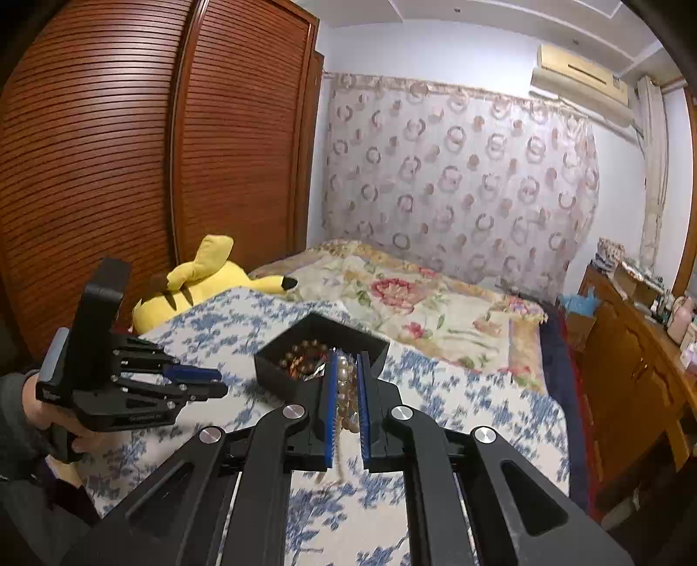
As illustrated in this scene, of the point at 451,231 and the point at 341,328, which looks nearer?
the point at 341,328

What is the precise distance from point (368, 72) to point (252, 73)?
1.43m

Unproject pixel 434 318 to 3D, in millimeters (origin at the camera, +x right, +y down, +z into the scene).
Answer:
(357, 103, 1058)

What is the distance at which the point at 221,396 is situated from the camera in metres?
0.22

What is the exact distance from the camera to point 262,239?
1.28m

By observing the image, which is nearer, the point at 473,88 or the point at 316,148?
the point at 473,88

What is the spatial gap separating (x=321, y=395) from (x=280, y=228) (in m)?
1.39

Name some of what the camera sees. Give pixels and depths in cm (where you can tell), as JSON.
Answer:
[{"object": "floral cover", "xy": [414, 296], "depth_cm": 120.5}, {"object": "pearl necklace", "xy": [346, 392]}]

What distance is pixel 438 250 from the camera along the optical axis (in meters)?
2.07

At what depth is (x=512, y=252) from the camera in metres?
1.77

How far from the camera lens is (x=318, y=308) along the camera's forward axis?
893 mm

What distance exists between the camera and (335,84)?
183.7cm

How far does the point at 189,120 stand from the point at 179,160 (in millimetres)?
150

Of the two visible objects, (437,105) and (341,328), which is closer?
(341,328)

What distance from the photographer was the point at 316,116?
1.91 m

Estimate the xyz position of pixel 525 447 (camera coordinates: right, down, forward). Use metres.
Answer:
(0.233, 0.202, 0.250)

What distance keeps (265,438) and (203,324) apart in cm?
43.2

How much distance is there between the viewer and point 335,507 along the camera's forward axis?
0.649ft
